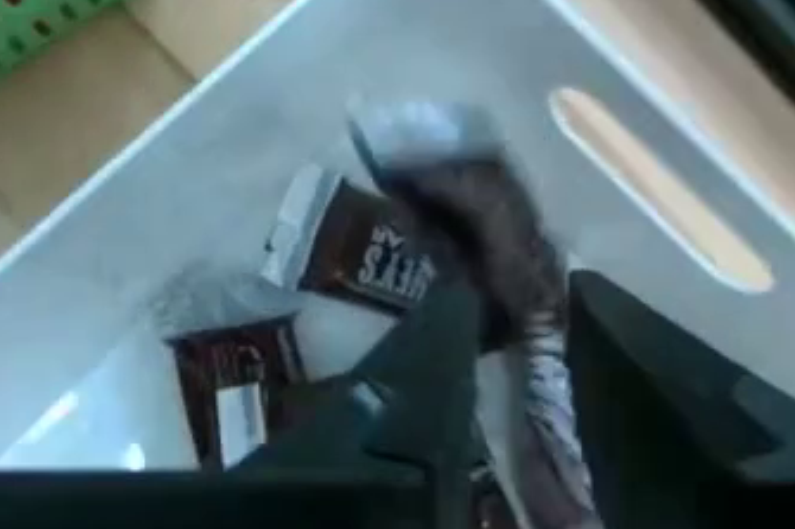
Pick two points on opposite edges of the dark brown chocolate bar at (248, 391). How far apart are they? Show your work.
True size: about 2.7 cm
Edges: (186, 405), (302, 379)
Size in the image = sqrt((302 - 186)^2 + (405 - 379)^2) = 119 px
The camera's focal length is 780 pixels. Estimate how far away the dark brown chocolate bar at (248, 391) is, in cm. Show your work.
Depth = focal length * true size / size in the image = 780 * 2.7 / 119 = 17.7 cm
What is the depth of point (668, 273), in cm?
17.1
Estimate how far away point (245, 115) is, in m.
0.14
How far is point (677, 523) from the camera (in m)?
0.07
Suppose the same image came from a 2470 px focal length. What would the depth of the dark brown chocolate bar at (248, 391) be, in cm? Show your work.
Depth = focal length * true size / size in the image = 2470 * 2.7 / 119 = 56.0 cm
